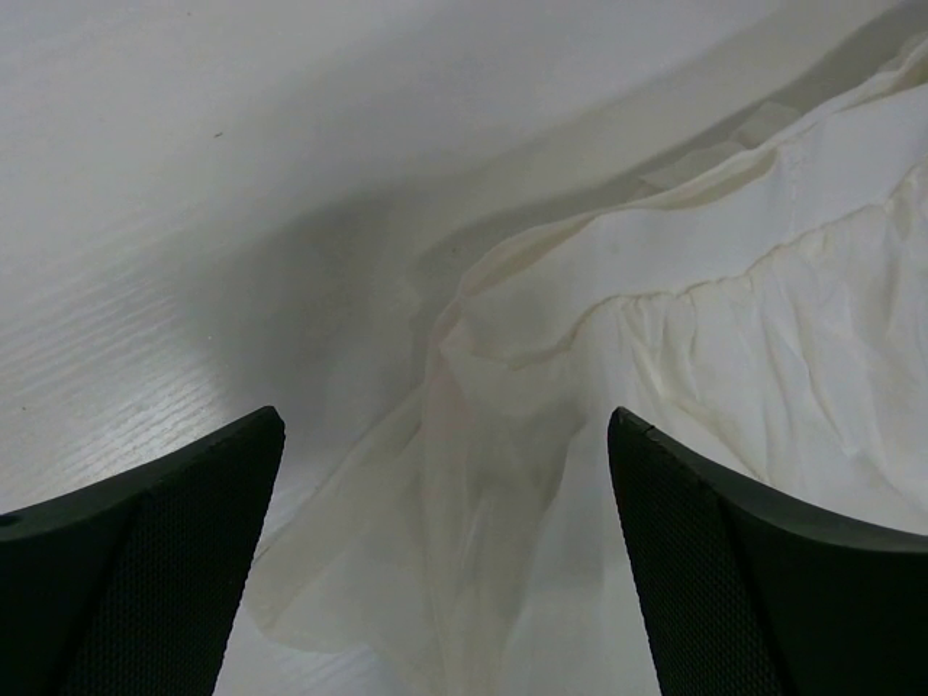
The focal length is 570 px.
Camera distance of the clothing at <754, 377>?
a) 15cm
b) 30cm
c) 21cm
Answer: c
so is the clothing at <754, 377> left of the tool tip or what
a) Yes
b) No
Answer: b
